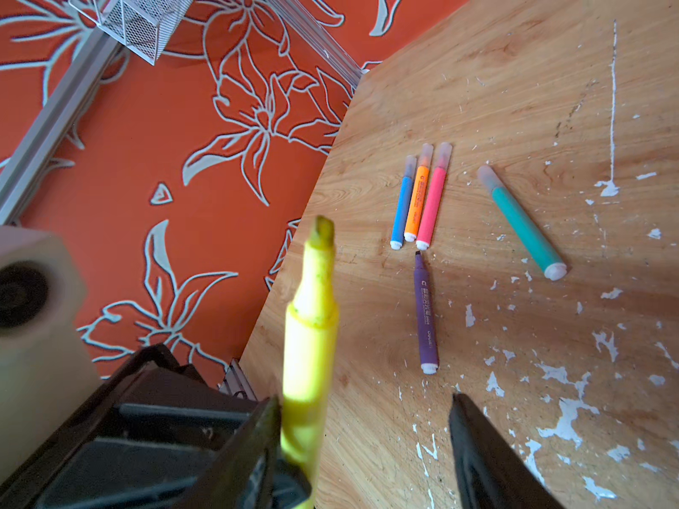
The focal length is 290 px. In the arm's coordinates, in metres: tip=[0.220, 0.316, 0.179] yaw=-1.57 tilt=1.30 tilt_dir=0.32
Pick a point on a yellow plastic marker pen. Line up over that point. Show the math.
Yellow plastic marker pen: at (311, 320)
Where the gripper would land: (362, 409)
Error right in the picture ~ 0.018 m (measured in the arm's xy plane; from this camera angle, the point appears left of the landing spot)
Error up in the picture ~ 0.013 m
Picture right, in the arm's axes = (cos(yaw), sin(yaw)) = (cos(-1.57), sin(-1.57)) = (0.001, -1.000)
Picture up, in the arm's axes = (-sin(yaw), cos(yaw)) = (1.000, 0.001)
Move = error right * picture right + error up * picture up = 0.018 * (0.001, -1.000) + 0.013 * (1.000, 0.001) = (0.013, -0.018) m
Target = tip + move = (0.220, 0.316) + (0.013, -0.018) = (0.233, 0.298) m
Distance to move = sqrt(0.013**2 + (-0.018)**2) = 0.022 m
Lined up before moving (within 0.02 m)? 0.022 >= 0.02, so no
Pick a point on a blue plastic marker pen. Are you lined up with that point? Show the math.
Blue plastic marker pen: at (402, 213)
Where the gripper would land: (362, 409)
Error right in the picture ~ -0.084 m (measured in the arm's xy plane; from this camera angle, the point appears right of the landing spot)
Error up in the picture ~ 0.245 m
Picture right, in the arm's axes = (cos(yaw), sin(yaw)) = (cos(-1.57), sin(-1.57)) = (0.001, -1.000)
Picture up, in the arm's axes = (-sin(yaw), cos(yaw)) = (1.000, 0.001)
Move = error right * picture right + error up * picture up = -0.084 * (0.001, -1.000) + 0.245 * (1.000, 0.001) = (0.245, 0.084) m
Target = tip + move = (0.220, 0.316) + (0.245, 0.084) = (0.465, 0.400) m
Distance to move = sqrt(0.245**2 + 0.084**2) = 0.259 m
Lined up (within 0.02 m)? 0.259 >= 0.02, so no
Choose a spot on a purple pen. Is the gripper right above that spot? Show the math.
Purple pen: at (427, 343)
Where the gripper would land: (362, 409)
Error right in the picture ~ -0.076 m (measured in the arm's xy plane; from this camera angle, the point appears right of the landing spot)
Error up in the picture ~ 0.080 m
Picture right, in the arm's axes = (cos(yaw), sin(yaw)) = (cos(-1.57), sin(-1.57)) = (0.001, -1.000)
Picture up, in the arm's axes = (-sin(yaw), cos(yaw)) = (1.000, 0.001)
Move = error right * picture right + error up * picture up = -0.076 * (0.001, -1.000) + 0.080 * (1.000, 0.001) = (0.080, 0.076) m
Target = tip + move = (0.220, 0.316) + (0.080, 0.076) = (0.300, 0.392) m
Distance to move = sqrt(0.080**2 + 0.076**2) = 0.110 m
Lined up (within 0.02 m)? 0.110 >= 0.02, so no
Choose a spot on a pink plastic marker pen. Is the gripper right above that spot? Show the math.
Pink plastic marker pen: at (439, 175)
Where the gripper would land: (362, 409)
Error right in the picture ~ -0.023 m (measured in the arm's xy plane; from this camera angle, the point appears right of the landing spot)
Error up in the picture ~ 0.259 m
Picture right, in the arm's axes = (cos(yaw), sin(yaw)) = (cos(-1.57), sin(-1.57)) = (0.001, -1.000)
Picture up, in the arm's axes = (-sin(yaw), cos(yaw)) = (1.000, 0.001)
Move = error right * picture right + error up * picture up = -0.023 * (0.001, -1.000) + 0.259 * (1.000, 0.001) = (0.259, 0.023) m
Target = tip + move = (0.220, 0.316) + (0.259, 0.023) = (0.479, 0.339) m
Distance to move = sqrt(0.259**2 + 0.023**2) = 0.260 m
Lined up (within 0.02 m)? 0.260 >= 0.02, so no
